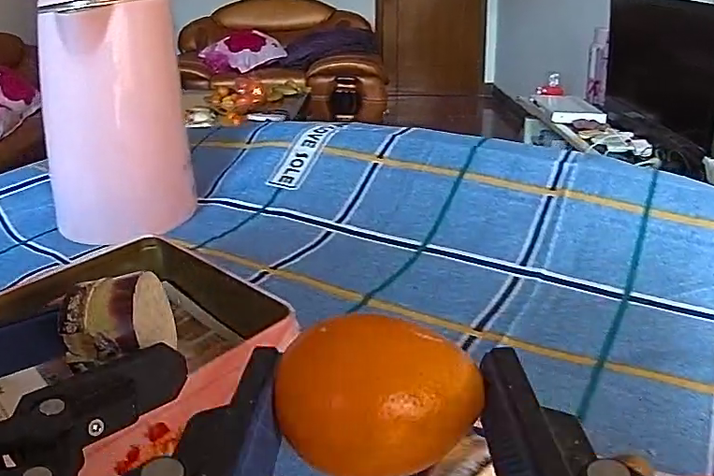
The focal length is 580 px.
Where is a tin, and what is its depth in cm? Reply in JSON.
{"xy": [223, 309], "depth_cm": 34.0}
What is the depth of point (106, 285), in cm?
16.3
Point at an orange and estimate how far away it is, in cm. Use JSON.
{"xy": [380, 396], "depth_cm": 9.8}
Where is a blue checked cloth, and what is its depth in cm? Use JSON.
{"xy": [701, 411], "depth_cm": 26.2}
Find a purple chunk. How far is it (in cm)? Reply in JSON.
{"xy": [115, 320], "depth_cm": 15.6}
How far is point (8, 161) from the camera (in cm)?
202.5
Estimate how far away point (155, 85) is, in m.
0.440
